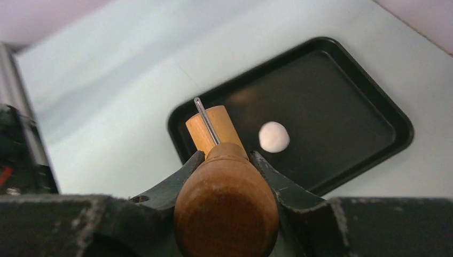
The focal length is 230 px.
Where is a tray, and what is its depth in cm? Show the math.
Position in the image: (310, 90)
Endpoints: (275, 57), (345, 181)
Size in pixels = sqrt((345 - 275)**2 + (181 - 57)**2) = 142 px
Actual size ~ 24.2 cm
Distance = focal length * actual size / size in pixels = 230 * 24.2 / 142 = 39.2 cm
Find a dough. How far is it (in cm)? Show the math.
Position in the image: (272, 135)
Endpoints: (266, 123), (280, 151)
Size in pixels = sqrt((280 - 266)**2 + (151 - 123)**2) = 31 px
Actual size ~ 4.9 cm
Distance = focal length * actual size / size in pixels = 230 * 4.9 / 31 = 36.4 cm
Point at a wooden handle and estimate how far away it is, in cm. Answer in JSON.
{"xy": [217, 114], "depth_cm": 20.6}
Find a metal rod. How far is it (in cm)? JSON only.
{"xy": [212, 135], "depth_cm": 18.6}
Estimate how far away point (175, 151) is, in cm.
40.3
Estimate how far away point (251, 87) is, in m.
0.43
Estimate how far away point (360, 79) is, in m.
0.39
